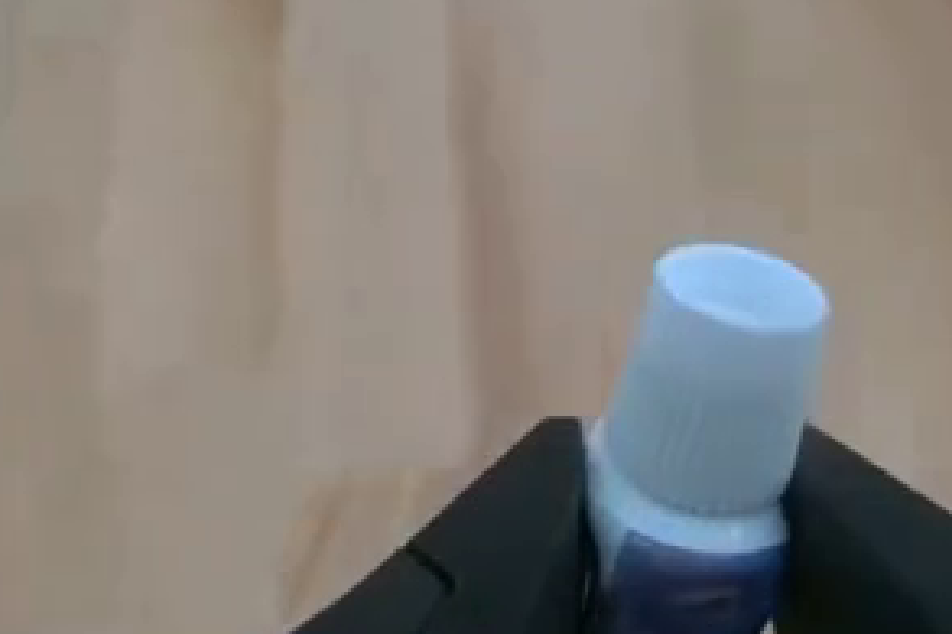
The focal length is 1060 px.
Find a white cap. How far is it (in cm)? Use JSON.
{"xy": [732, 356], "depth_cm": 8.4}
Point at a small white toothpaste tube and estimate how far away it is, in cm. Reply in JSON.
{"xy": [683, 583], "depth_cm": 8.6}
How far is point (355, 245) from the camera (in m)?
0.258
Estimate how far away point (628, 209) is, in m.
0.254
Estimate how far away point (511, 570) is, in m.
0.071
